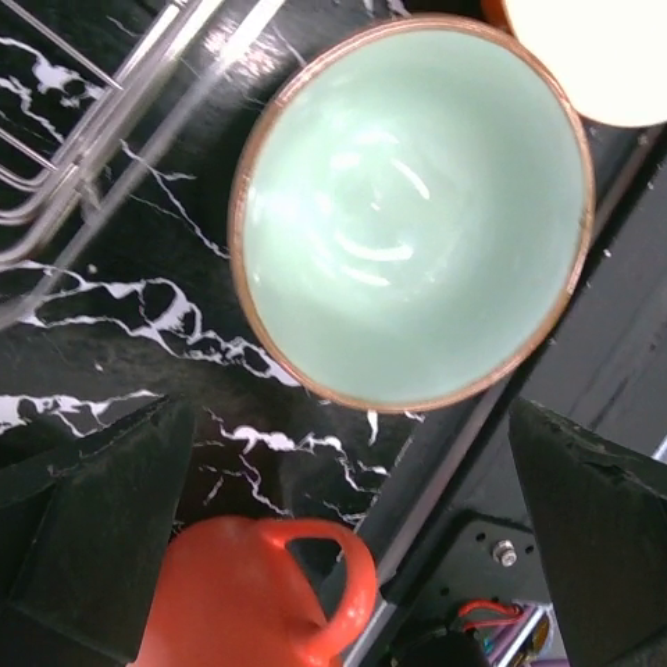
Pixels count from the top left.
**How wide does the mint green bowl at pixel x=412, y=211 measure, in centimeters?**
About 11.7 centimeters, judging by the image.

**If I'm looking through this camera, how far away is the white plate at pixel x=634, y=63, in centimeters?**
Close to 17.8 centimeters.

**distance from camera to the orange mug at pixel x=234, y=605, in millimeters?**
About 198 millimeters.

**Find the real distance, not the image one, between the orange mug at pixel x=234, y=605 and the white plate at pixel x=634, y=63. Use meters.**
I get 0.235 meters.

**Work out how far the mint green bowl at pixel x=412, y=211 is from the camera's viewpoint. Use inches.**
I'd say 8.0 inches.

